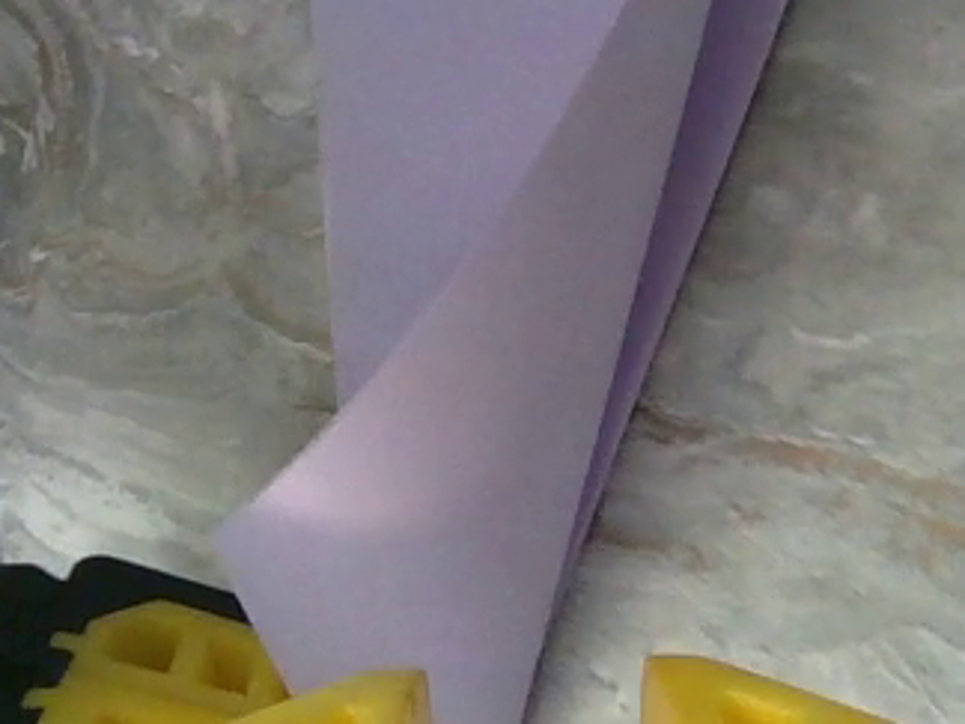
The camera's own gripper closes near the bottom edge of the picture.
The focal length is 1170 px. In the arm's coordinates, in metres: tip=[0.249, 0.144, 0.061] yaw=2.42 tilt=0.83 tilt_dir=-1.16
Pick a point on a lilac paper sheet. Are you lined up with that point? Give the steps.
Lilac paper sheet: at (543, 37)
Where the gripper would land, going straight down: (846, 556)
Gap right in the picture ≈ -0.041 m
Gap up in the picture ≈ 0.059 m
Picture right, in the arm's axes = (cos(yaw), sin(yaw)) = (cos(2.42), sin(2.42)) = (-0.751, 0.661)
Picture up, in the arm's axes = (-sin(yaw), cos(yaw)) = (-0.661, -0.751)
Move = gap right * picture right + gap up * picture up = -0.041 * (-0.751, 0.661) + 0.059 * (-0.661, -0.751) = (-0.008, -0.071) m
Goal = tip + move = (0.249, 0.144) + (-0.008, -0.071) = (0.241, 0.073) m
Distance to move = sqrt((-0.008)^2 + (-0.071)^2) = 0.071 m
Lined up (within 0.02 m)? 0.071 >= 0.02, so no
